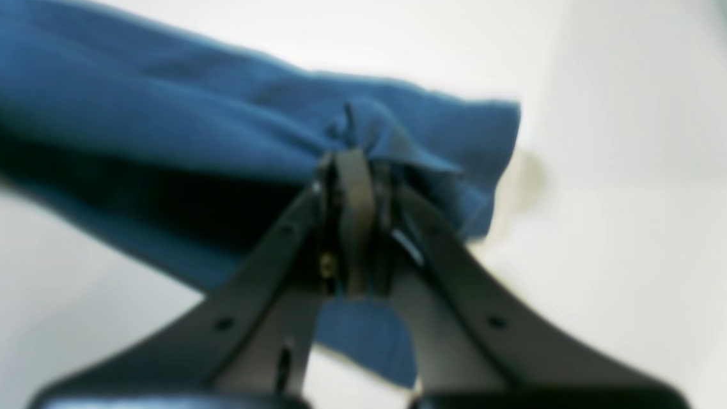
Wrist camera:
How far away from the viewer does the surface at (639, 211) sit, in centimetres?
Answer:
20.1 centimetres
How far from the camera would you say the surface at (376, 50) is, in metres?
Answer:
0.251 metres
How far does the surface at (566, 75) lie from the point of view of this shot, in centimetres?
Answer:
23.8 centimetres
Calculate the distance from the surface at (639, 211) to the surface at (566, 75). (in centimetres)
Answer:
10.2 centimetres
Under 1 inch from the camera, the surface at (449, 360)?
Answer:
no
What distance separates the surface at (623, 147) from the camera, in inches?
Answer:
8.5 inches
